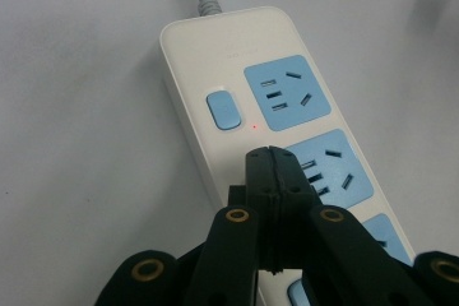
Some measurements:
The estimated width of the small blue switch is 1.1 cm.
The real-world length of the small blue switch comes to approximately 1.8 cm.
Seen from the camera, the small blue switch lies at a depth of 12.3 cm.
